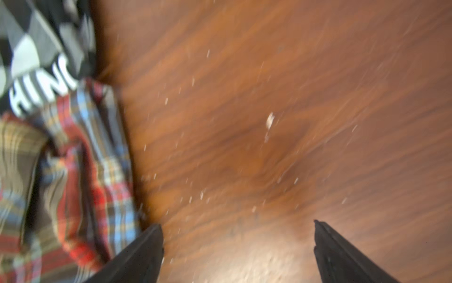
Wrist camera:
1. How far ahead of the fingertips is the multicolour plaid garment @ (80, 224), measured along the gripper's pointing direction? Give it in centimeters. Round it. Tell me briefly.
The multicolour plaid garment @ (80, 224): 4 centimeters.
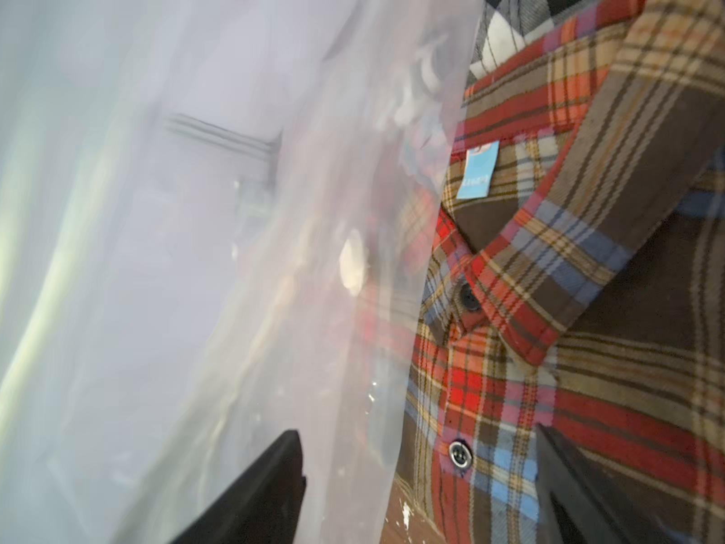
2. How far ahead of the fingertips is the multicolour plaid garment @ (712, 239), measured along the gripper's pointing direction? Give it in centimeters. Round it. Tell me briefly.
The multicolour plaid garment @ (712, 239): 3 centimeters.
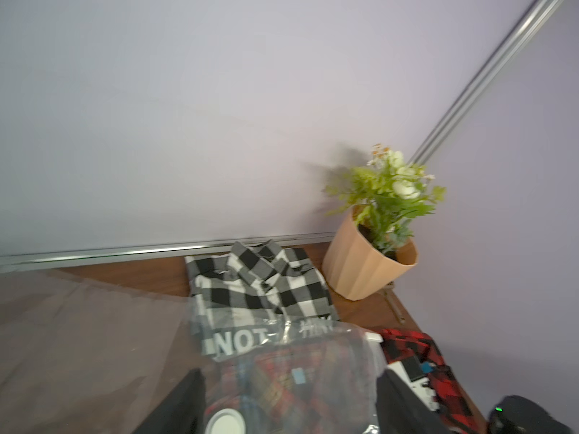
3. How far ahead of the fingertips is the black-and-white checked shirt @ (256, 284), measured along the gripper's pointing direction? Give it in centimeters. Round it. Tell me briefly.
The black-and-white checked shirt: 37 centimeters.
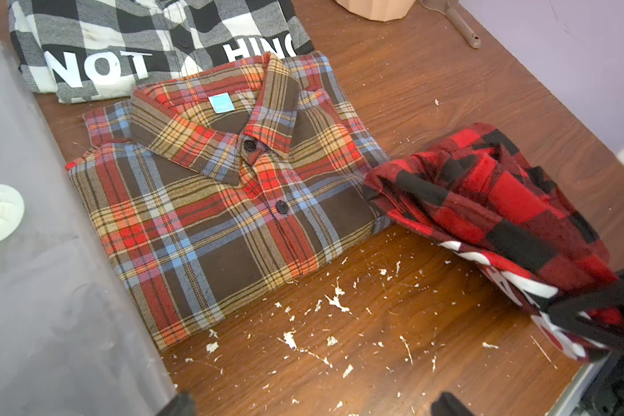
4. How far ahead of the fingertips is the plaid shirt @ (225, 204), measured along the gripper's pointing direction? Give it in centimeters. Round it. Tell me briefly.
The plaid shirt @ (225, 204): 19 centimeters.
